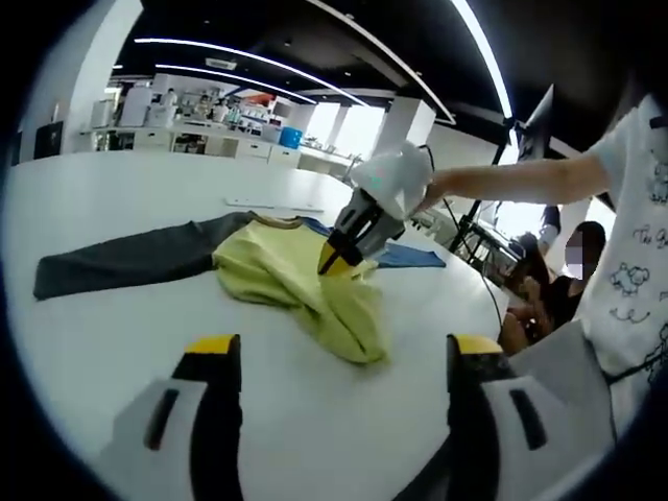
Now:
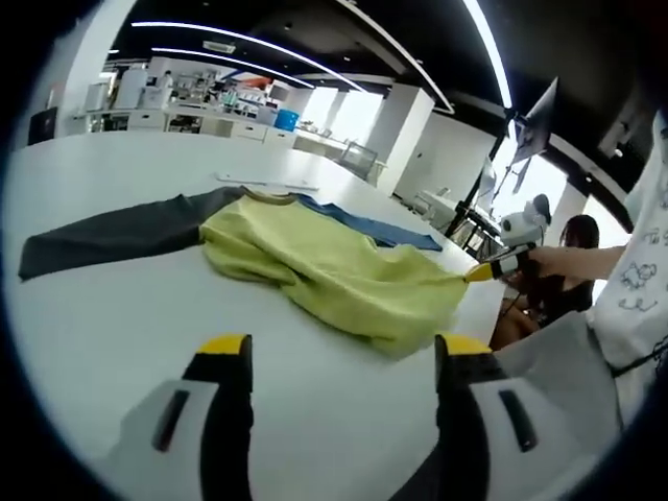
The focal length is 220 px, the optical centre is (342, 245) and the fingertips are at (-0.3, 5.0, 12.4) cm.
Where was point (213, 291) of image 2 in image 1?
[227, 316]
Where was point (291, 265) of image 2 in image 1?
[300, 290]
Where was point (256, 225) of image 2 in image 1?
[266, 251]
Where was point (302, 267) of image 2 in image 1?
[310, 292]
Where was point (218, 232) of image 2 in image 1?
[230, 258]
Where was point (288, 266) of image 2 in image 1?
[297, 291]
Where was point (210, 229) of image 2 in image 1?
[222, 256]
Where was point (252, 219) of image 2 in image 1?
[262, 245]
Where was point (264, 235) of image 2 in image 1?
[274, 260]
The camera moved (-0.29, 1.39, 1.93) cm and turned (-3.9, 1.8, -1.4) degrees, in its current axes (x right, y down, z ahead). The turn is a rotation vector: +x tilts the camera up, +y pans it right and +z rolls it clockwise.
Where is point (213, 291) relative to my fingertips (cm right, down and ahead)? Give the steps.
Same point in image 1: (227, 316)
Lens distortion: too large to triangulate
Depth ~ 19.7 cm
Right of the camera ~ -13.4 cm
Down from the camera ~ 4.8 cm
From the fingertips = (right, down, depth) - fingertips = (-13.4, 4.8, 19.7) - (-0.3, 5.0, 12.4) = (-13.1, -0.2, 7.3) cm
If I closed now, would that point be between the fingertips? no
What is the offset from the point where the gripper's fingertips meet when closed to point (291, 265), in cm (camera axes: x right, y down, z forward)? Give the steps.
Same point in image 1: (300, 290)
Lens distortion: small
With the camera's turn undone = (300, 290) rotated by (3.9, -1.8, 1.4) degrees = (292, 274)
Shift in y = 274 - 265 = 9 px, too small to triangulate
Depth ~ 25.0 cm
Right of the camera ~ -5.9 cm
Down from the camera ~ 2.4 cm
From the fingertips = (right, down, depth) - fingertips = (-5.9, 2.4, 25.0) - (-0.3, 5.0, 12.4) = (-5.6, -2.6, 12.6) cm
If I closed now, would that point be between the fingertips? no
